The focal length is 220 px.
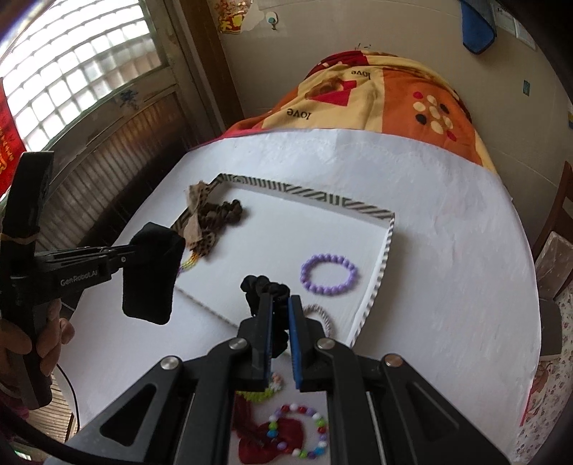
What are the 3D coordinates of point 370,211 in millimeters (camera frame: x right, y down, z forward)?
(137, -49, 296)

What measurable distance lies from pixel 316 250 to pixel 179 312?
0.22 metres

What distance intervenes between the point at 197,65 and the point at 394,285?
841mm

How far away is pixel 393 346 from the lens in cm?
20.9

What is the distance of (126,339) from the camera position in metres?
0.28

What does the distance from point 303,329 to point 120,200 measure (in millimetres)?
644

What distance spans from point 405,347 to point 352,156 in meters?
0.31

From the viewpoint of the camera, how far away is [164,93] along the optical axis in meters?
0.49

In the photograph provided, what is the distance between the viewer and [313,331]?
0.09 m

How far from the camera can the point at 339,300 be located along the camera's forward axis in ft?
0.84

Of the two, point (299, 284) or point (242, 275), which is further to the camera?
point (242, 275)

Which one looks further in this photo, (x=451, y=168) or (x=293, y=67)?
(x=293, y=67)

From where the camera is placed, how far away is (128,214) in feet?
1.78

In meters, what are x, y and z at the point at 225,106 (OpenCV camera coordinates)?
(-0.196, -0.527, 0.700)

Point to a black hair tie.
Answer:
(267, 286)

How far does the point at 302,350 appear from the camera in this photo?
0.231ft

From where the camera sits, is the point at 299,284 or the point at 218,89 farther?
the point at 218,89

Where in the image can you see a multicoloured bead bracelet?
[304, 436]

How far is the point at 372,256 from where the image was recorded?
28.1 centimetres
